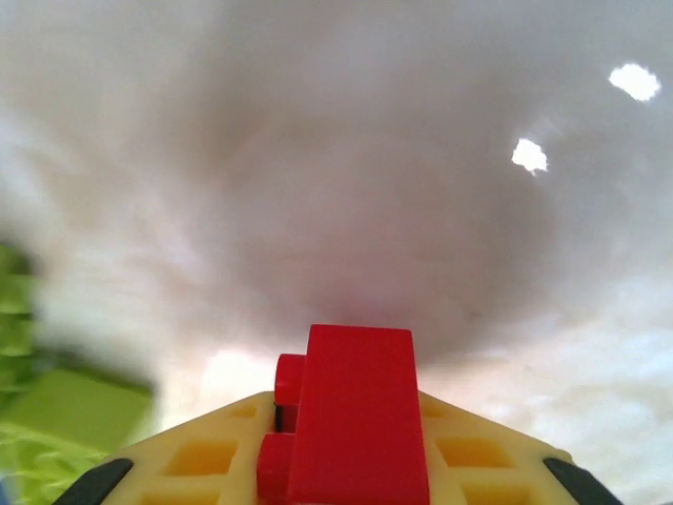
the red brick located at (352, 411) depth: 2.6 in
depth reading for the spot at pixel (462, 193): 3.0 in
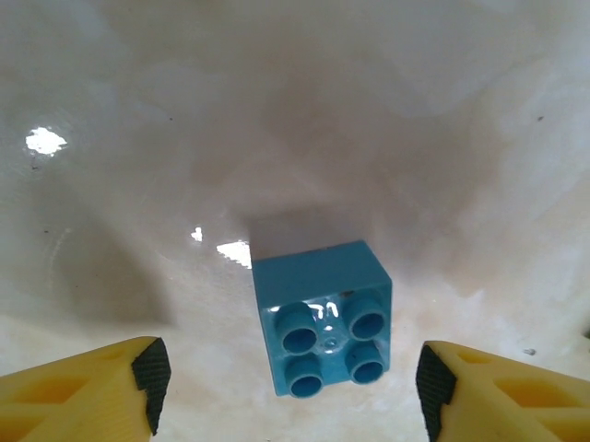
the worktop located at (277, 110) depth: 3.2 in
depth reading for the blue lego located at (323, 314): 3.4 in
